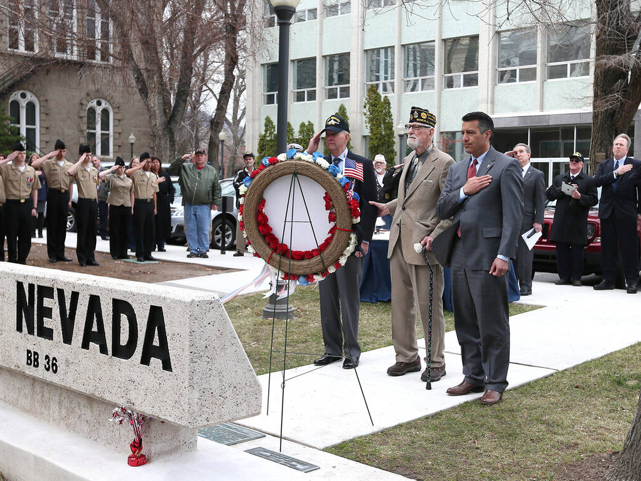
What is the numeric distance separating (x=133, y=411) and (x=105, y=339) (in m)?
0.45

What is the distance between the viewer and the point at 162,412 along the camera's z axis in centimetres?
390

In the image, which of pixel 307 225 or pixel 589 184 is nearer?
pixel 307 225

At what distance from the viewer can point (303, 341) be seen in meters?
8.26

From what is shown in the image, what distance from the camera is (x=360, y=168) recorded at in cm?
658

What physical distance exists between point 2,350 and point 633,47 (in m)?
15.7

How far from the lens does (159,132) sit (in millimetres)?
26823

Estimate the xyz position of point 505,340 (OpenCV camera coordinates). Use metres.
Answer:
(1.43, 0.77, 5.95)

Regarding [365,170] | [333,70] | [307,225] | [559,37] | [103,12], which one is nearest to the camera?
[307,225]

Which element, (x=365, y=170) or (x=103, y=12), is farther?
(x=103, y=12)

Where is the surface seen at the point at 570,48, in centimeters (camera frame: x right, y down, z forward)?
(983, -756, 3030)

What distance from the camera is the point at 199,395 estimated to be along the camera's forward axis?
12.5ft

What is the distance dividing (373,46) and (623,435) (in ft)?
114

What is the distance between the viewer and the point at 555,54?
31685 mm

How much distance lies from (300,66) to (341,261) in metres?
37.5

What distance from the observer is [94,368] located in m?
4.32

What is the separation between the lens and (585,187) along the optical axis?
1246 centimetres

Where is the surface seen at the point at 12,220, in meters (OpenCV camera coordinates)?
(-5.23, -0.34, 12.86)

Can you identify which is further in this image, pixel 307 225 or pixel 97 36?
pixel 97 36

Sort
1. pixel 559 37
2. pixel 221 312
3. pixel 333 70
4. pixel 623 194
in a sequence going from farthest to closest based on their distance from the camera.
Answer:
1. pixel 333 70
2. pixel 559 37
3. pixel 623 194
4. pixel 221 312

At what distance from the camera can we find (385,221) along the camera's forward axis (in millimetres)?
13709

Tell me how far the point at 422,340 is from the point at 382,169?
7.44 m

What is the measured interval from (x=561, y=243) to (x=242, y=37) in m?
15.7
